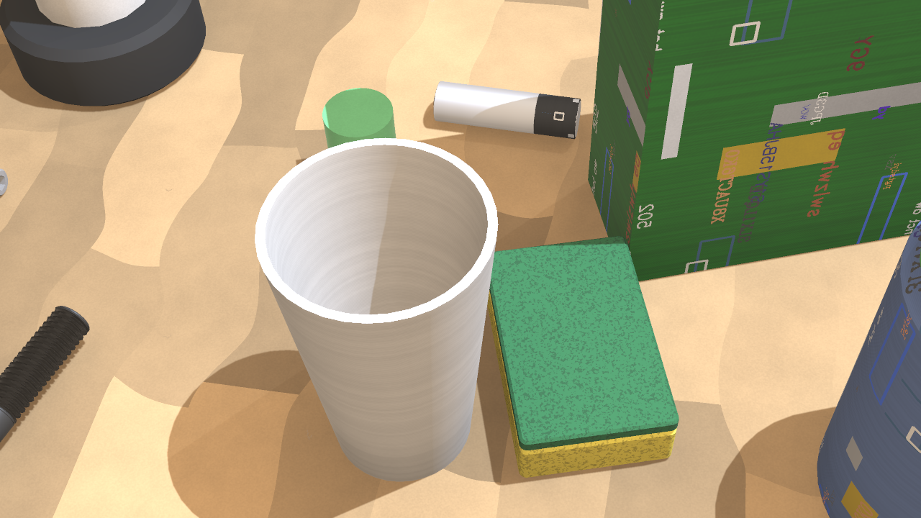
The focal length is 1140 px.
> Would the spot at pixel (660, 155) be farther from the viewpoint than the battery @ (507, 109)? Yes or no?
no
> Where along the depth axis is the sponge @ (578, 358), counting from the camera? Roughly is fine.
41 cm
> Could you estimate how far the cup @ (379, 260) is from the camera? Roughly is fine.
40 cm
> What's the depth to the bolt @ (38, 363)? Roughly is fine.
43 cm
